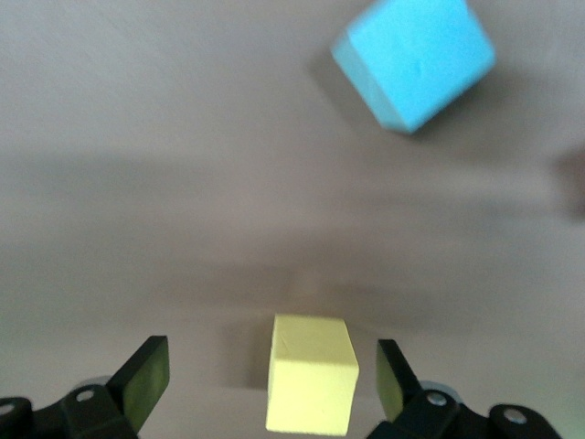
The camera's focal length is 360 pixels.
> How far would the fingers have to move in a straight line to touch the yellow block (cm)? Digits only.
9.0
